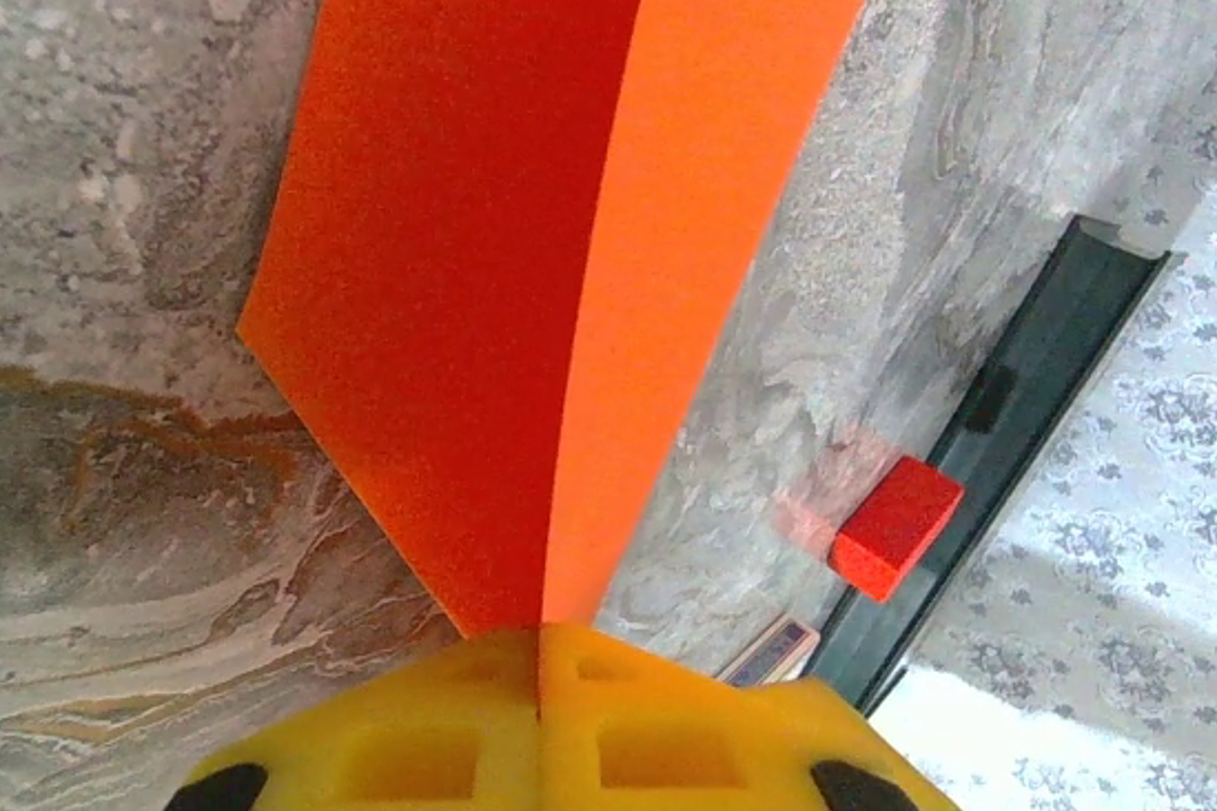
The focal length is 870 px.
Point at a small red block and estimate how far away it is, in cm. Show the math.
Position in the image: (896, 528)
Opposite edges: (848, 584), (936, 471)
Size in the image = sqrt((936 - 848)**2 + (584 - 471)**2) = 143 px
True size ~ 6.6 cm
Depth = focal length * true size / size in the image = 870 * 6.6 / 143 = 40.2 cm
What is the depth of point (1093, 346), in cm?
41.8
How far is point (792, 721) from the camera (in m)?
0.068
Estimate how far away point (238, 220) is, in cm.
7.9
